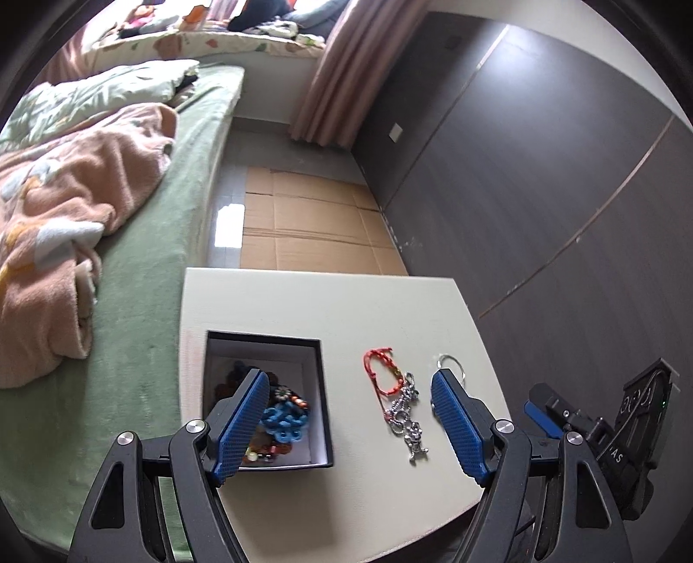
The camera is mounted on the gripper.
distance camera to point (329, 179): 132.9 cm
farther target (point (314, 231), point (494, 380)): Point (314, 231)
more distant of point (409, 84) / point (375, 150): Point (375, 150)
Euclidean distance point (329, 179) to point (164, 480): 143.0 cm
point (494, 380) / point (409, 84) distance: 142.1 cm
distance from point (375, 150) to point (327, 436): 152.5 cm
